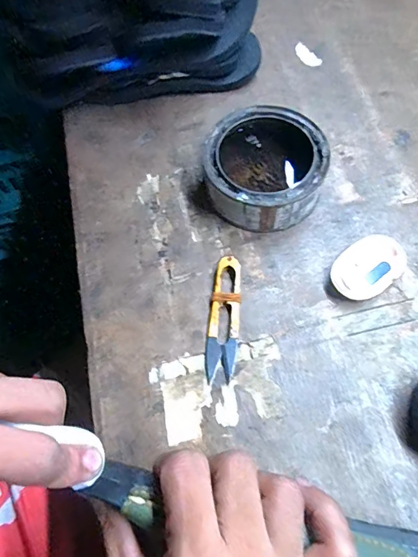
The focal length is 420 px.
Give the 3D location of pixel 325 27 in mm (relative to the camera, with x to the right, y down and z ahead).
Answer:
(131, -281, 470)

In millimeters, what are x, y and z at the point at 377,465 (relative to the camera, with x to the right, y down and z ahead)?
(115, 128, 286)

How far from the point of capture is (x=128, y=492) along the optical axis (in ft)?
0.658

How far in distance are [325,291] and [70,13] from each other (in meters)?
0.330

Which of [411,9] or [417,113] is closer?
[417,113]

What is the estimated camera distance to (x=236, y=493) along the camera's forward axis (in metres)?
0.188

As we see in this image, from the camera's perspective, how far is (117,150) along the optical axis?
1.360ft

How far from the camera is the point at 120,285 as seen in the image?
0.353m

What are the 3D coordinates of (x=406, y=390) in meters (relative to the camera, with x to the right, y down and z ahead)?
(0.145, 0.083, 0.307)

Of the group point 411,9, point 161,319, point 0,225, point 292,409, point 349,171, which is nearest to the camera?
point 292,409

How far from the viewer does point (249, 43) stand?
413 mm

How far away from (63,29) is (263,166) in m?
0.223

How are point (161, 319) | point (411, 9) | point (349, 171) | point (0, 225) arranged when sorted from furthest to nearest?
point (0, 225) → point (411, 9) → point (349, 171) → point (161, 319)

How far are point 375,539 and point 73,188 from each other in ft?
1.169

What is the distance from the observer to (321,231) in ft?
1.203

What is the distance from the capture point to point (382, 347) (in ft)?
1.053

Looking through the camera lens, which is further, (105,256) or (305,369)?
(105,256)

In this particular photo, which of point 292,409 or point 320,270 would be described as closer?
point 292,409

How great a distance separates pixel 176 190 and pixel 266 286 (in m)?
0.125

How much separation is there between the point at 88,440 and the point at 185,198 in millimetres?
237

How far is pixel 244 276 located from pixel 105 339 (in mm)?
124

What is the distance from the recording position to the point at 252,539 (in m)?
0.180

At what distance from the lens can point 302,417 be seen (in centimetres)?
30.3
